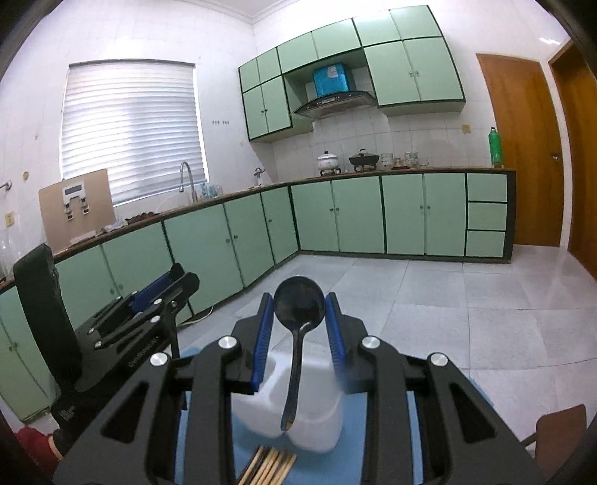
For my depth test, please say which of the surface at (397, 219) and the surface at (312, 123) is the farther object.
A) the surface at (397, 219)
B) the surface at (312, 123)
B

Camera-to-surface at (353, 265) range?
A) 1.18 m
B) 2.00 m
B

If you stretched a string from the surface at (397, 219) straight to the surface at (312, 123), how long would it be?
A) 3.17 m
B) 1.54 m
B

Of the surface at (294, 87) and the surface at (157, 298), which one is farther from the camera?
A) the surface at (157, 298)
B) the surface at (294, 87)
B

